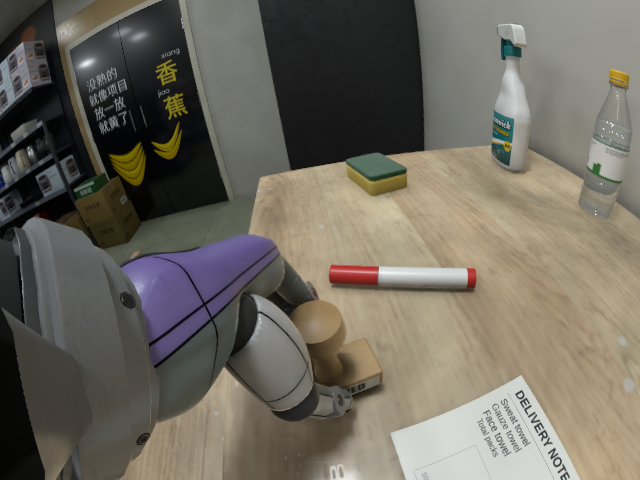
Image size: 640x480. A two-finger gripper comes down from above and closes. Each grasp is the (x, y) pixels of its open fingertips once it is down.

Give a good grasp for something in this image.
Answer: [[419, 306], [423, 264]]

